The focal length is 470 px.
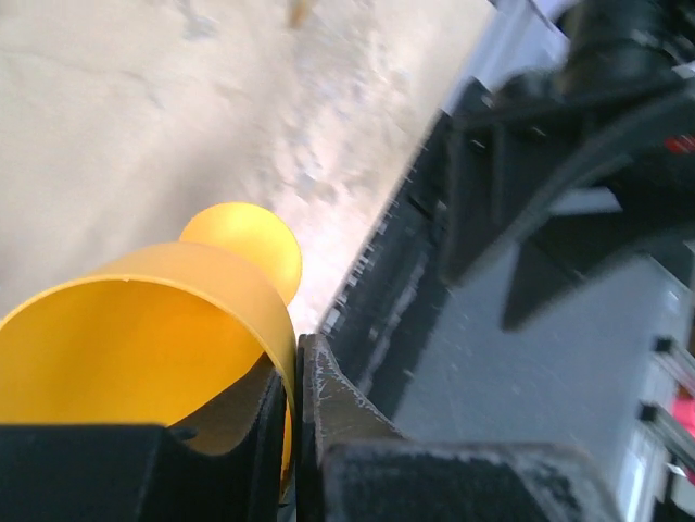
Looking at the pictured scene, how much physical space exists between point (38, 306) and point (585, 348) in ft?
2.204

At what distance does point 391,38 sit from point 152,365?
0.482 m

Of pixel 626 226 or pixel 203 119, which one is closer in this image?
pixel 626 226

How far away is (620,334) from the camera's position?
0.692m

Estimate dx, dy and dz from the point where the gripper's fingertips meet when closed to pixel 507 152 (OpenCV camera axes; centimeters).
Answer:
(9.0, -7.8, 7.7)

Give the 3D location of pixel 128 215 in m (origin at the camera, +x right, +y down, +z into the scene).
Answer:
(-0.172, -0.035, 0.358)

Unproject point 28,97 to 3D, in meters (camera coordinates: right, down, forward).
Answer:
(-0.234, -0.120, 0.330)

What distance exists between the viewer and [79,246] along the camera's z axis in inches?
13.27

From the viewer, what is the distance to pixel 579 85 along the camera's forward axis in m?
0.232

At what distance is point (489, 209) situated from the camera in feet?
0.734

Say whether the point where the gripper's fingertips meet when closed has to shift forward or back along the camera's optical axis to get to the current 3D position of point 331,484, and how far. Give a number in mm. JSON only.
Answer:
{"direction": "back", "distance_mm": 115}

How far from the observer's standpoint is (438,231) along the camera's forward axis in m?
0.524

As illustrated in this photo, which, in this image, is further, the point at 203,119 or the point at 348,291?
the point at 348,291

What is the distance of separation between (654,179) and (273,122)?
31.2 cm

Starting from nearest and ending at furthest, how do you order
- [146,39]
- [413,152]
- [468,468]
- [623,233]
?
[468,468]
[623,233]
[146,39]
[413,152]

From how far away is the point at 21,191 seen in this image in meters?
0.321

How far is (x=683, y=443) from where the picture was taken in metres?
0.709

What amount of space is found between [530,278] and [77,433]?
269mm

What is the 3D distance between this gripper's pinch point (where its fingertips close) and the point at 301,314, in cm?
28.4

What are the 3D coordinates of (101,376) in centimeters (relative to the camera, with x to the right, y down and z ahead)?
(-8.1, 3.8, 14.9)

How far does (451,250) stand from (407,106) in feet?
1.139

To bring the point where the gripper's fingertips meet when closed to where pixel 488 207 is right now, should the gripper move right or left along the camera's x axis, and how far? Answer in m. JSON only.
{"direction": "right", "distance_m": 0.081}

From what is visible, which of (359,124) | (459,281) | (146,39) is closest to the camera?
(459,281)

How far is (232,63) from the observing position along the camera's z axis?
42.2 centimetres

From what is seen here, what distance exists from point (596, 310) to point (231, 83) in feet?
1.864

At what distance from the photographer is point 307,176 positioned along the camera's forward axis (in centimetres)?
45.1

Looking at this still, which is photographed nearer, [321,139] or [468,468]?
[468,468]
